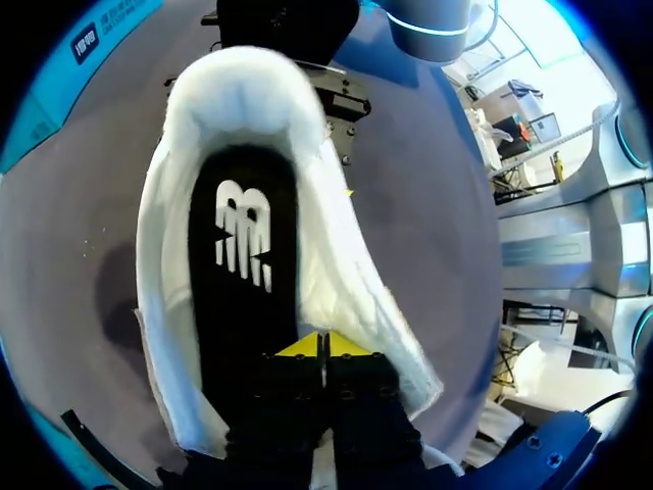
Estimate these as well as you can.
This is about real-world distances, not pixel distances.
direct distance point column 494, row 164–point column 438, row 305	201.3 centimeters
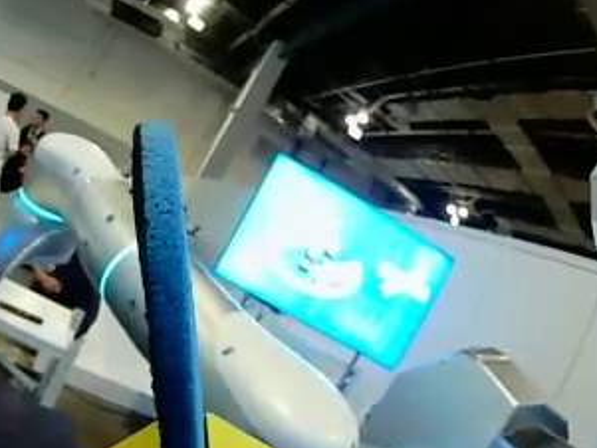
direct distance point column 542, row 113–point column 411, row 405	584.0 centimeters
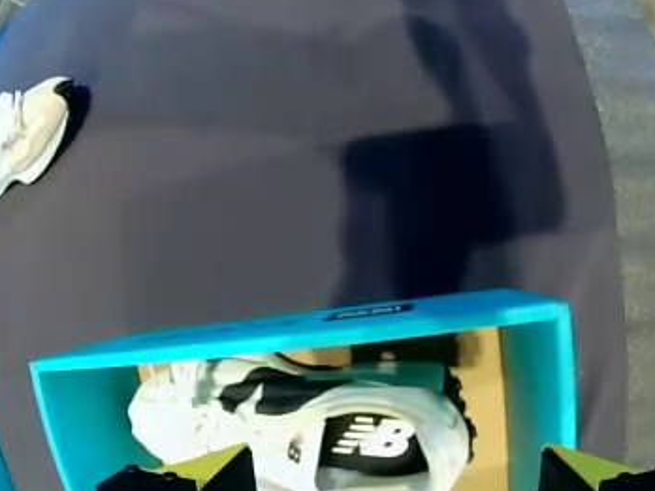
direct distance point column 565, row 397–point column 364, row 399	12.0 centimeters
